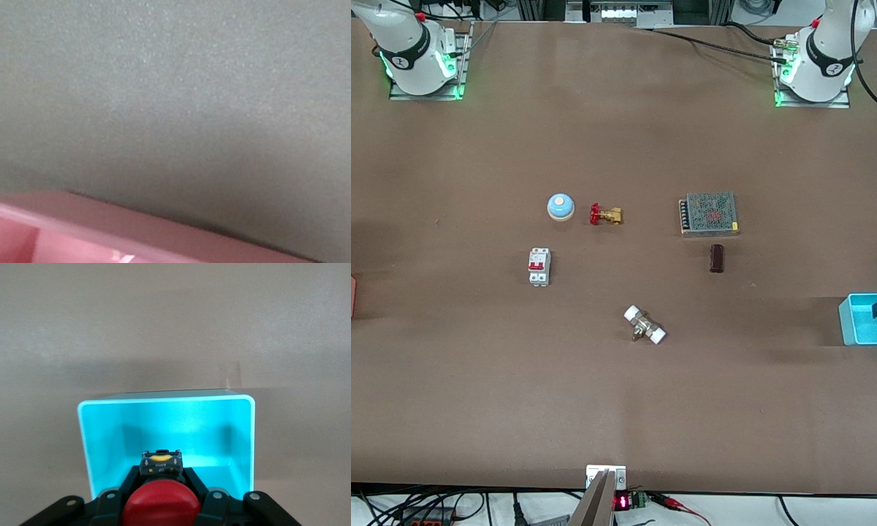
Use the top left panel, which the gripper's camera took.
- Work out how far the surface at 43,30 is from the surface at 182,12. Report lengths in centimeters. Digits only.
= 5.2
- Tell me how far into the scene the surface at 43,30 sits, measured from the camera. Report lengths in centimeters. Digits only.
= 19.5
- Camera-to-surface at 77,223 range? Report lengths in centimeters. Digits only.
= 13.9
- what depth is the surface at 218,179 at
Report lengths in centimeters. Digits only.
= 19.3
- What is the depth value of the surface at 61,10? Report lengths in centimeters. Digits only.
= 19.5
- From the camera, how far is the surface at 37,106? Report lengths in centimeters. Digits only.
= 19.6
